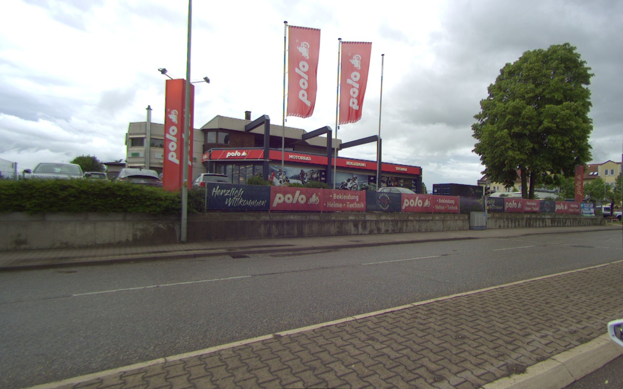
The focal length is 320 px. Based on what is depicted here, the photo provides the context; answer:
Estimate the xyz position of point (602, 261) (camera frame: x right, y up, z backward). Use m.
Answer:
(6.88, -1.49, -7.63)

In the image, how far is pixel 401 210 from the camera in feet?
55.6

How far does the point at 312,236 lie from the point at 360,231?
2.82 meters

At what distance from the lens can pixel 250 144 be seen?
118ft

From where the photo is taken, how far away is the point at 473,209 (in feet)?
64.4

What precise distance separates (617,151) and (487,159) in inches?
591

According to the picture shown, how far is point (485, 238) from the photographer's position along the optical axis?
1443 centimetres

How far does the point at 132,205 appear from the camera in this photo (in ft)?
33.5

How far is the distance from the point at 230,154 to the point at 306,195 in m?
19.0

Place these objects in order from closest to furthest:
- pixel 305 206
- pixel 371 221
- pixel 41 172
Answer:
1. pixel 41 172
2. pixel 305 206
3. pixel 371 221

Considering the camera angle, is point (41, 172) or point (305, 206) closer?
point (41, 172)

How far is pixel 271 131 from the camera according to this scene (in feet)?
121

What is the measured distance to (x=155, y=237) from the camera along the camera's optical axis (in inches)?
417

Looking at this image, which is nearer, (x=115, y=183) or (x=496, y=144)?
(x=115, y=183)

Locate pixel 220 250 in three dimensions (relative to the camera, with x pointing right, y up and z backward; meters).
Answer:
(-2.81, -1.55, -9.56)

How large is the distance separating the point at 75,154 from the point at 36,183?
79186mm

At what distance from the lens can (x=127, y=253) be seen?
8.54 m

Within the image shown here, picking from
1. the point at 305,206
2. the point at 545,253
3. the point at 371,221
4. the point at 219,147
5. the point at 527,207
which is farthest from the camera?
the point at 219,147

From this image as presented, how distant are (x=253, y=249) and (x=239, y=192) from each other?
3.04 metres

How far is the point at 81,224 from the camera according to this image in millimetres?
9590

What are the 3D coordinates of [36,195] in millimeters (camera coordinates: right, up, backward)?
(-7833, 38, -9027)

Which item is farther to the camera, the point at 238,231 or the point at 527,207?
the point at 527,207

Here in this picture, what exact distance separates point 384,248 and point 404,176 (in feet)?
105
